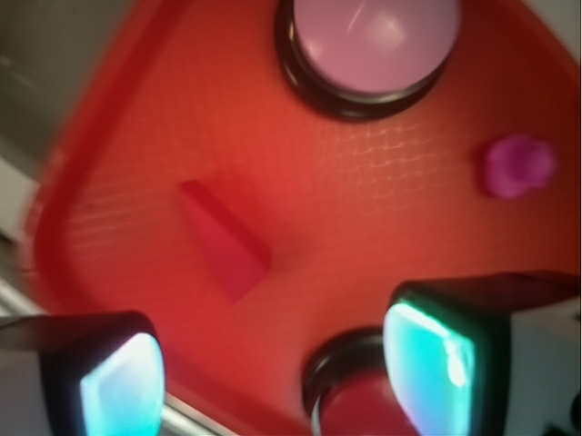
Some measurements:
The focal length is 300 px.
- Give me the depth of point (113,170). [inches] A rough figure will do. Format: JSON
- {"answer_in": 6}
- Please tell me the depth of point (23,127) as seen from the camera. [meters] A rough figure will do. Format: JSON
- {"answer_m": 0.16}
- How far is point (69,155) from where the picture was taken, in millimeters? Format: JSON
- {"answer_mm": 147}
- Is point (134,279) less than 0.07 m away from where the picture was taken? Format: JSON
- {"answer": false}
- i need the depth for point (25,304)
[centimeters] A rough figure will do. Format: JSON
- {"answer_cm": 18}
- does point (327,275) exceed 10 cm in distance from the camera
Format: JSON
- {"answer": true}
